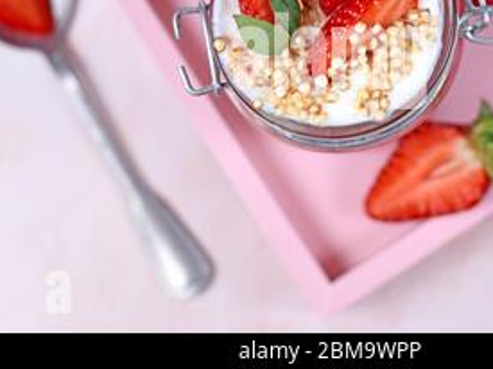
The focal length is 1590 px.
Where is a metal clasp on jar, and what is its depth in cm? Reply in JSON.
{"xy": [210, 51], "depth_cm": 47.6}
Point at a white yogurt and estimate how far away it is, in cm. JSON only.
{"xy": [357, 83], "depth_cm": 45.9}
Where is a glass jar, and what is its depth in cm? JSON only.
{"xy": [452, 29], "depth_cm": 46.8}
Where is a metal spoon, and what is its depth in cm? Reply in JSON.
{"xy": [138, 194], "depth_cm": 57.9}
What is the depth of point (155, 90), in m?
0.585
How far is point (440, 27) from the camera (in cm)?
46.5
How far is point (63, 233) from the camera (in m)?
0.591
